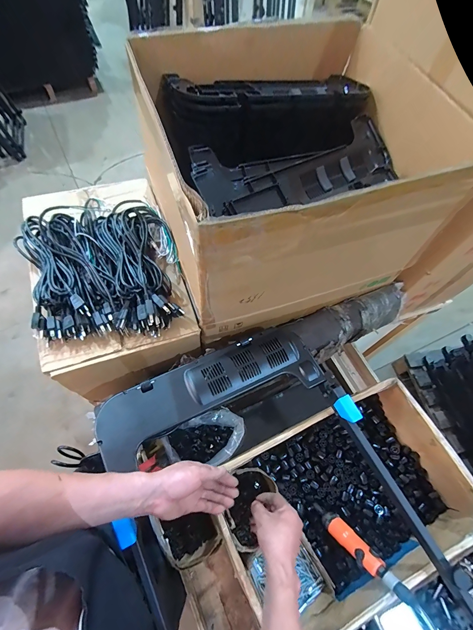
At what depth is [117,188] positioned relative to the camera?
83.7 cm

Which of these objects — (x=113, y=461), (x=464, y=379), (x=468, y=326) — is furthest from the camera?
(x=468, y=326)

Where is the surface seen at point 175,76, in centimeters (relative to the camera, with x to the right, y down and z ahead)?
(-13.7, -50.8, 70.0)

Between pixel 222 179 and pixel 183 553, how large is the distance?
0.854 metres

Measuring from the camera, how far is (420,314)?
1.070m

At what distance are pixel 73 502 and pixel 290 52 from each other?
100.4 centimetres

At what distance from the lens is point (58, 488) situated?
334 millimetres

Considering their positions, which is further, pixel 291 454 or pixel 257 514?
pixel 291 454

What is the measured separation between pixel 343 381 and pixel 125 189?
87.7 cm

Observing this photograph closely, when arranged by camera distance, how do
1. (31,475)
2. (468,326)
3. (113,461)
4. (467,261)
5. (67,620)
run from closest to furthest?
1. (67,620)
2. (31,475)
3. (113,461)
4. (467,261)
5. (468,326)

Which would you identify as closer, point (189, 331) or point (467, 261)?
point (189, 331)

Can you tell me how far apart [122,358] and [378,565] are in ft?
2.158

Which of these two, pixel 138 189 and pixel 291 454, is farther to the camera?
pixel 138 189

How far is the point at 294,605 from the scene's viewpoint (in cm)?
35.0

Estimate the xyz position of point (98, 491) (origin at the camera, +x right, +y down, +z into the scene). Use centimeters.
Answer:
(-19.9, 25.7, 35.9)

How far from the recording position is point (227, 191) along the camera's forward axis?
0.643 m

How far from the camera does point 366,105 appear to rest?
2.515 ft

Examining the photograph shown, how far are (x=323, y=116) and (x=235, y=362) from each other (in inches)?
23.78

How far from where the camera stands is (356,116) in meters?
0.764

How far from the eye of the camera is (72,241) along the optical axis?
684mm

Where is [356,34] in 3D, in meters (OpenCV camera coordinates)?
(0.280, -0.647, 0.790)

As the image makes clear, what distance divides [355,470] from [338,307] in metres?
0.421

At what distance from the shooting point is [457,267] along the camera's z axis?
792 millimetres
